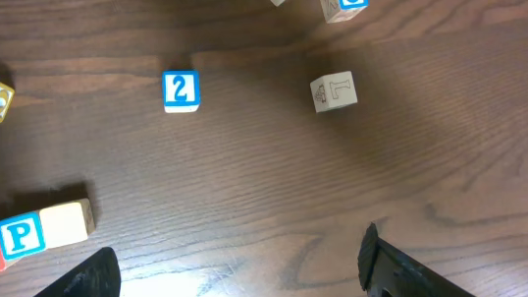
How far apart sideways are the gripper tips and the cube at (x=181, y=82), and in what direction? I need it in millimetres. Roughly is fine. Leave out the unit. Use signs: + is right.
-45
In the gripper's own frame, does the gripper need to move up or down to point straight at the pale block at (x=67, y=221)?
down
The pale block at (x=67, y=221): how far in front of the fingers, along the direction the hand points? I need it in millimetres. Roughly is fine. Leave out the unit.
127
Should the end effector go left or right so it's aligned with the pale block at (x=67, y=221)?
left
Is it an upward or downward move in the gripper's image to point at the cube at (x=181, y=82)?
up
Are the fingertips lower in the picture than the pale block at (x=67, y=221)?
yes
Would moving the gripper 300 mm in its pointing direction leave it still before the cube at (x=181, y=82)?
no
